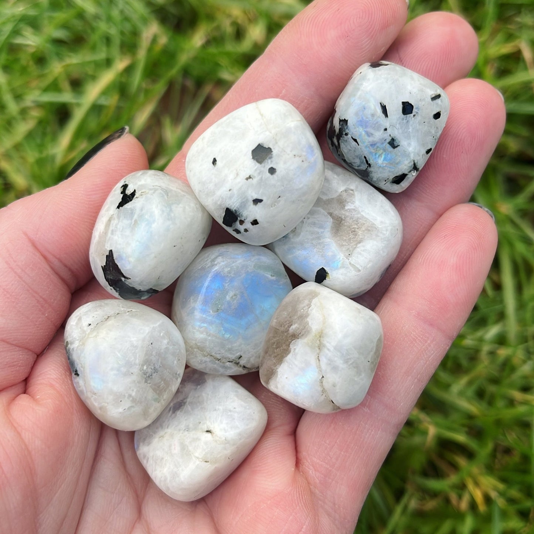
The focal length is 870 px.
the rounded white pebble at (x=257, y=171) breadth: 1.0 inches.
